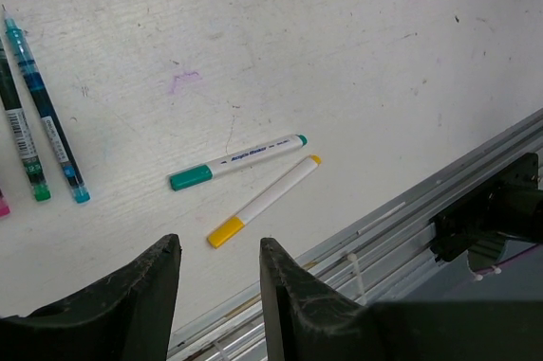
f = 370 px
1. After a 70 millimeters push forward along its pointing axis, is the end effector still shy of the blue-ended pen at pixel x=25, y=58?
yes
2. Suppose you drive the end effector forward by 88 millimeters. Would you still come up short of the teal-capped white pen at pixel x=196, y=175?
yes
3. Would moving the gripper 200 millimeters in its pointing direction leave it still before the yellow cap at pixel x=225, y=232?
no
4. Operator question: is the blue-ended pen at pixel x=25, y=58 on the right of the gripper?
no
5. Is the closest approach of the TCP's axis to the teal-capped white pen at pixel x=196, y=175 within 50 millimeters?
no
